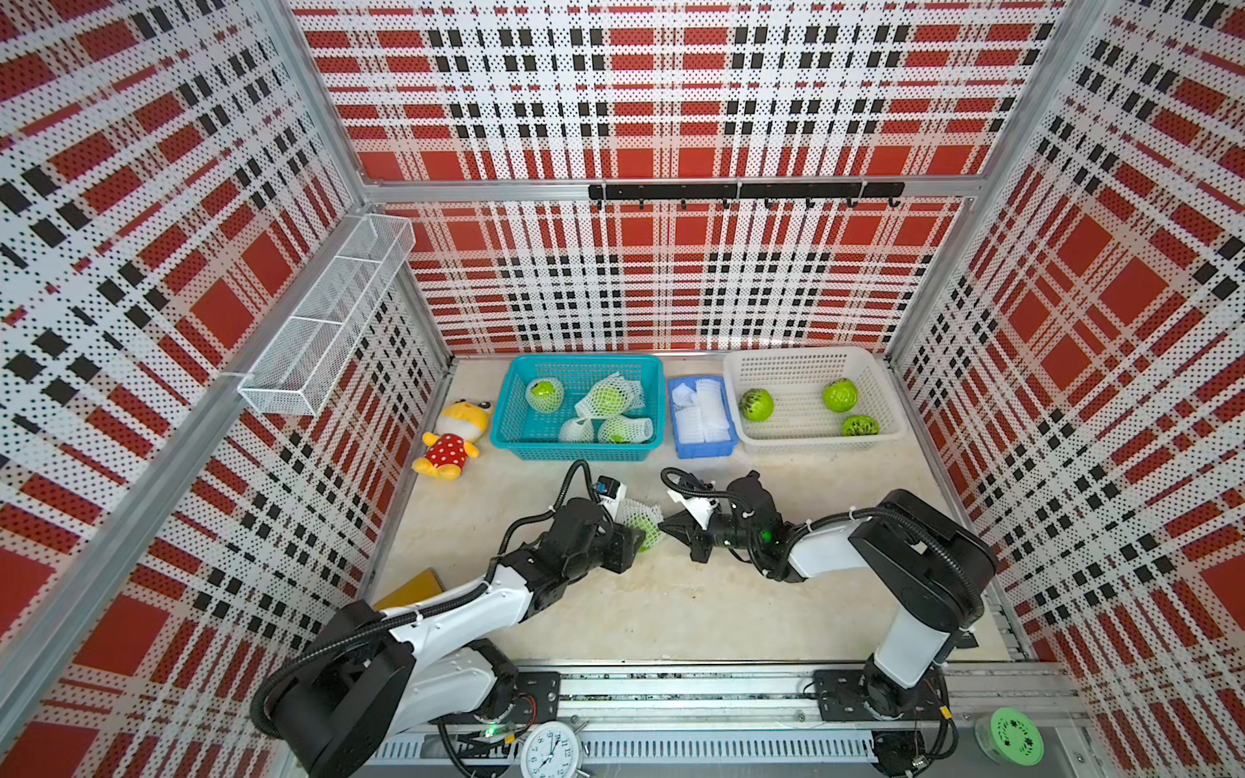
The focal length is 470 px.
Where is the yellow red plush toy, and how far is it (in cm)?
(464, 421), 101.4 cm
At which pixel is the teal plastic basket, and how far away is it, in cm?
(585, 406), 100.0 cm
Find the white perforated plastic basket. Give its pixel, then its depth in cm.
(810, 421), 109.8 cm
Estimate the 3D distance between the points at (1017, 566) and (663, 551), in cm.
64.8
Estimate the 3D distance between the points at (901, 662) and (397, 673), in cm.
58.5
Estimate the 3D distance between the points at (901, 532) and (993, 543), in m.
0.56
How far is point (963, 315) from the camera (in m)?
1.01
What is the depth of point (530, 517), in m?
0.68
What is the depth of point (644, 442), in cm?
97.9
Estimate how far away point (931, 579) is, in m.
0.48
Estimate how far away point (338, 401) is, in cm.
86.4
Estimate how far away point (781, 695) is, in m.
0.76
